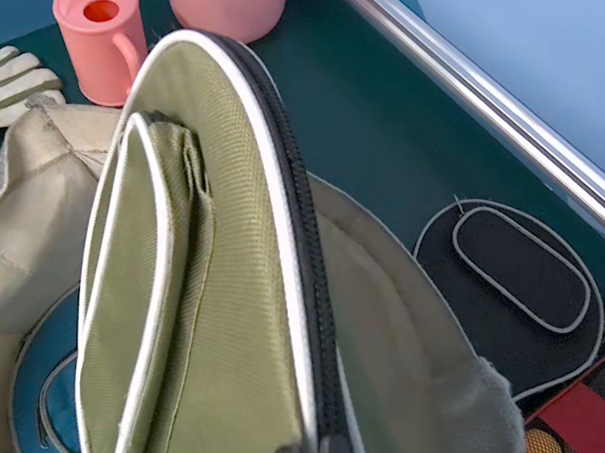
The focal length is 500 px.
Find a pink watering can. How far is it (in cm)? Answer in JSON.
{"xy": [99, 37], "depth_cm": 56.9}
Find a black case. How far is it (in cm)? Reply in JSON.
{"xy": [515, 282], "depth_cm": 52.8}
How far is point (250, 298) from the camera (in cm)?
10.9
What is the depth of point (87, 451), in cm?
20.3
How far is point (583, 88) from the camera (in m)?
0.56
